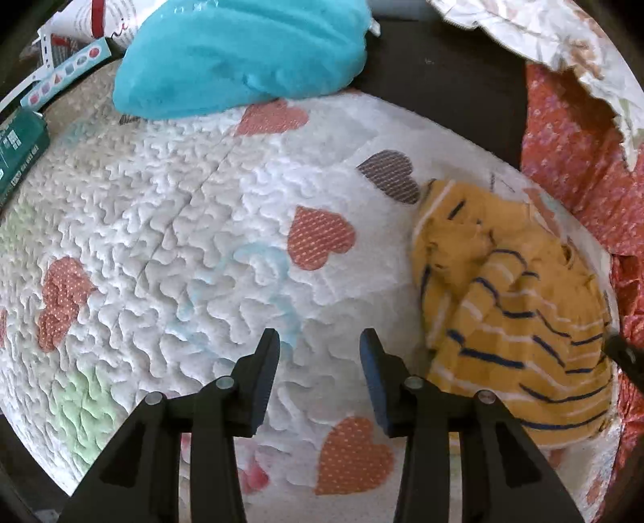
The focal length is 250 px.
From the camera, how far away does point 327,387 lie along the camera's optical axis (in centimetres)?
14.7

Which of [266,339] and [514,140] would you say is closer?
[266,339]

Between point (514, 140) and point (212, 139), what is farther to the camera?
point (514, 140)

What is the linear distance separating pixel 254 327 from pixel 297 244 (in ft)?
0.24

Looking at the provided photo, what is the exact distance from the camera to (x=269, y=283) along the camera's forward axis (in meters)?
0.18

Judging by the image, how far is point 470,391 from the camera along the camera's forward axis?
0.13m

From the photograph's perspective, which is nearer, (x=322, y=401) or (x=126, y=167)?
(x=322, y=401)

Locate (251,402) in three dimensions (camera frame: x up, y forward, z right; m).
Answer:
(-0.043, 0.070, -0.022)

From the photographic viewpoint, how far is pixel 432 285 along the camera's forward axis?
0.17 metres

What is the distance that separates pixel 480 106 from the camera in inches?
11.15

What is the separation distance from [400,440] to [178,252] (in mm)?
216

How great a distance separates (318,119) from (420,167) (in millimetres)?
138

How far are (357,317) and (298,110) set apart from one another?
0.867 ft

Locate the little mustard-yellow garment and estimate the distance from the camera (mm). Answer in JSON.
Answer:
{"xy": [511, 322], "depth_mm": 140}

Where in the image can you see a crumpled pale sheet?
(564, 36)

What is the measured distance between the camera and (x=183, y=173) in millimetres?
205

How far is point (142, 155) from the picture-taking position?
0.21 m

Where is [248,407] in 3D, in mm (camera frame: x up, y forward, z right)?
(-44, 68, -23)

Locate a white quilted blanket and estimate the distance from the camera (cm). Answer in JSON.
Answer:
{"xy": [169, 225], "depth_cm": 18.1}

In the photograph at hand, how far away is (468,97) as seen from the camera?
0.925 feet
